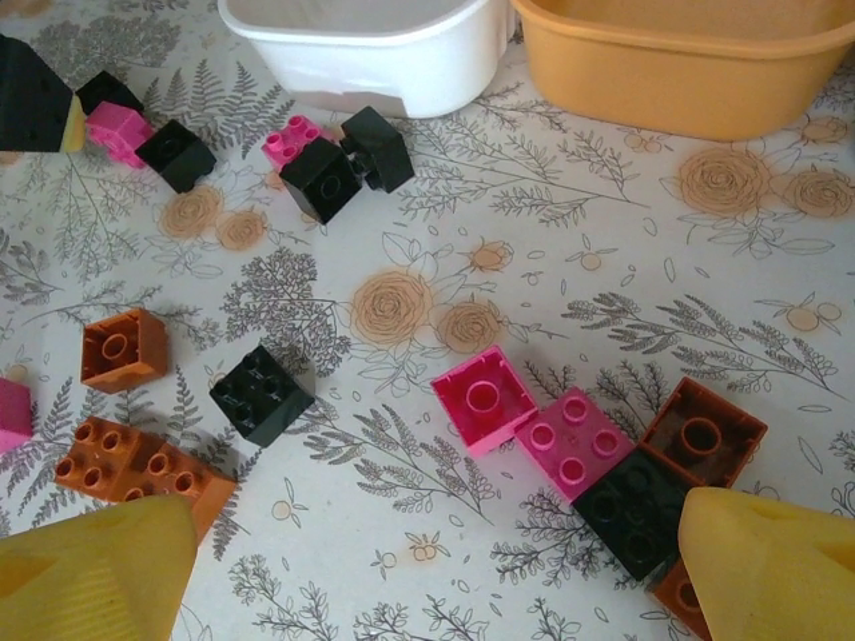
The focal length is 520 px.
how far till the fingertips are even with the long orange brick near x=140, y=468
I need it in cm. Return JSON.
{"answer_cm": 11.4}
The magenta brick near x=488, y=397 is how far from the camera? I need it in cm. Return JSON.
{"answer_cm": 20.6}
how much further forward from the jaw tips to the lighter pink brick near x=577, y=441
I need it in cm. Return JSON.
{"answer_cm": 8.7}
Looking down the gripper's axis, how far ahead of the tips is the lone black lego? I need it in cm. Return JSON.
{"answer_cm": 12.3}
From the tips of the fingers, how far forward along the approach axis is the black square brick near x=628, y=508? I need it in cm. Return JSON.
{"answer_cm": 6.6}
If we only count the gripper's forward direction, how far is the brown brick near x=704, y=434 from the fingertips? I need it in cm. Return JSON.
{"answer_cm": 8.1}
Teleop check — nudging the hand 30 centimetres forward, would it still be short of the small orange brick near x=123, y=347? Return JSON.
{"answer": false}
